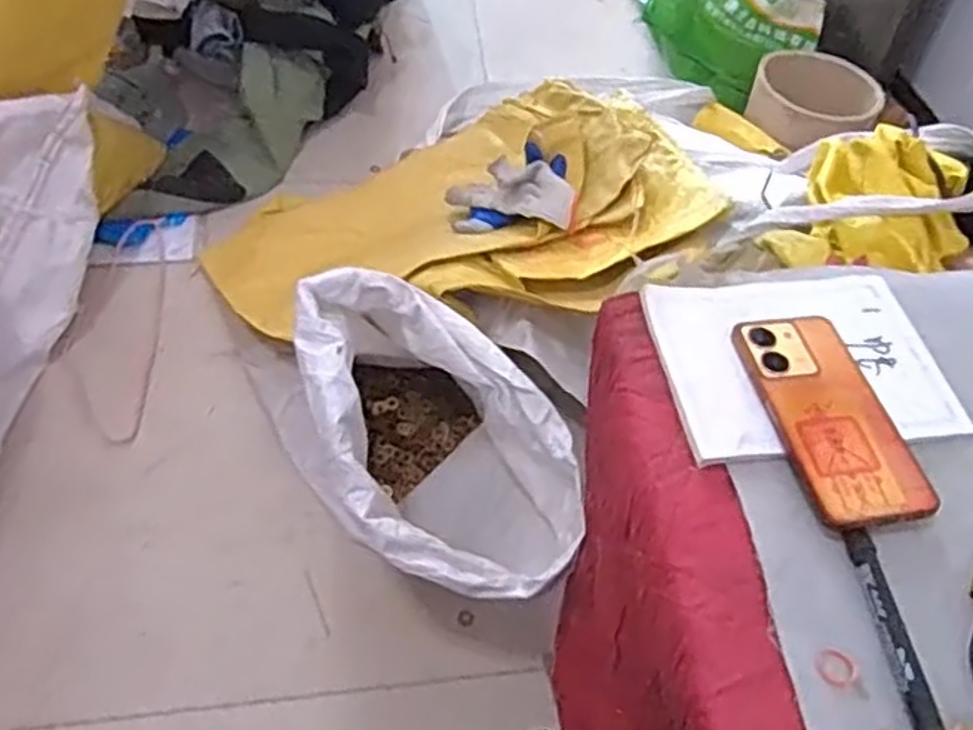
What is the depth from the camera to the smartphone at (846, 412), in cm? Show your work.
Opposite edges: (774, 320), (887, 524)
Physical size across the line of sight ~ 15.6 cm
Size in the image = sqrt((887 - 774)**2 + (524 - 320)**2) = 233 px
Focal length ~ 860 px
Distance from the camera = focal length * physical size / size in the image = 860 * 15.6 / 233 = 57.6 cm
